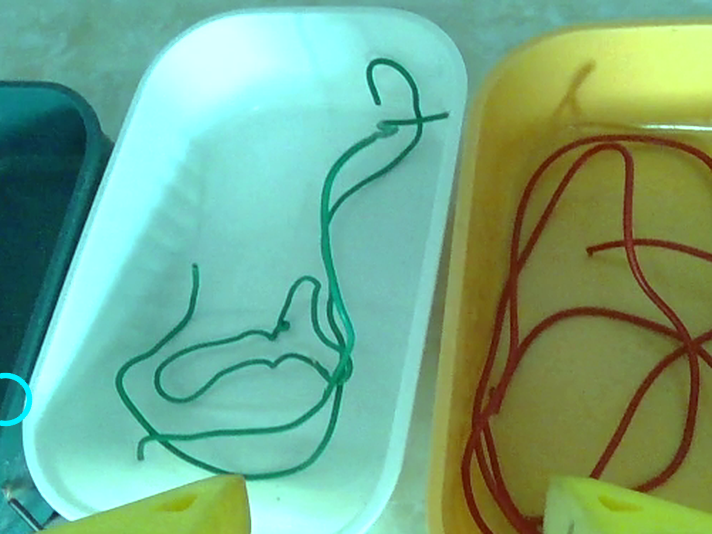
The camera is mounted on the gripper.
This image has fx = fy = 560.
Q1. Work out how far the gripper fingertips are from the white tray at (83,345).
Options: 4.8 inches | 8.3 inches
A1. 8.3 inches

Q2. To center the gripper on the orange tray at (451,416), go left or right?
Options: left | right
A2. right

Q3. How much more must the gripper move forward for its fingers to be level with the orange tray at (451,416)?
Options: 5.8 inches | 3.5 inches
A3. 3.5 inches

